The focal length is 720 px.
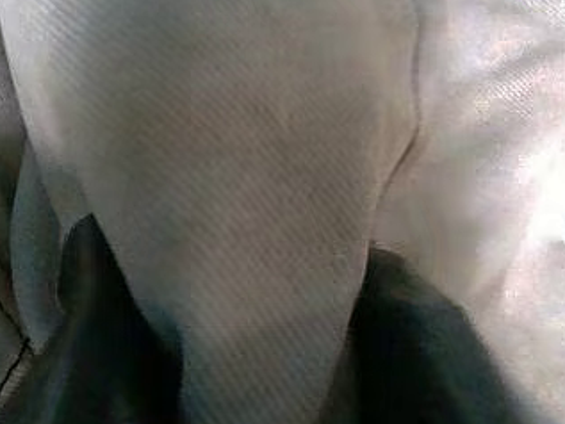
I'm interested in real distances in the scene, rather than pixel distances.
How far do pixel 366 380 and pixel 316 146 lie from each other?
0.023 m

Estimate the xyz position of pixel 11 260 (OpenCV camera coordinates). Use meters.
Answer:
(-0.036, 0.006, 0.091)

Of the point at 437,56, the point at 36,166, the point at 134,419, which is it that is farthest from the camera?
the point at 437,56

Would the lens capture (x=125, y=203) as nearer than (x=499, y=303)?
Yes

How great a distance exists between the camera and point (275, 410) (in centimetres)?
6.5

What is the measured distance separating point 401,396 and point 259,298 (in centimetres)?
1.5

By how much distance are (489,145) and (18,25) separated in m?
0.073

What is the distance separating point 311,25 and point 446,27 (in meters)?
0.047

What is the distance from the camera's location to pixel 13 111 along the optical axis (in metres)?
0.088

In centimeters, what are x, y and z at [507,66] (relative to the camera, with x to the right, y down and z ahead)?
(3.6, -2.4, 12.2)

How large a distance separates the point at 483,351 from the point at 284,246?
0.020 meters

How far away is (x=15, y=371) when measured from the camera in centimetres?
9.1

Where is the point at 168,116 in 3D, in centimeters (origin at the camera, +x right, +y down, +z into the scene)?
(-1.1, -0.9, 7.0)

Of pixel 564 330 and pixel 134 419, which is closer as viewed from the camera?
pixel 134 419

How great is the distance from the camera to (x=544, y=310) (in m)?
0.132

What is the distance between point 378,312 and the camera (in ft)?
0.229

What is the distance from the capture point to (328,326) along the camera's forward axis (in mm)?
68

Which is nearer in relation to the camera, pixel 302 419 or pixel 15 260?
pixel 302 419

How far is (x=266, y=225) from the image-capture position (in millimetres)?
68

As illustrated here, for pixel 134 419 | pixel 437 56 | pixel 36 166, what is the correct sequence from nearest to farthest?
pixel 134 419 → pixel 36 166 → pixel 437 56

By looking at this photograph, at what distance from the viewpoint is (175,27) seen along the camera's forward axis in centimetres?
7.2

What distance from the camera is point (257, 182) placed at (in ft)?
0.225
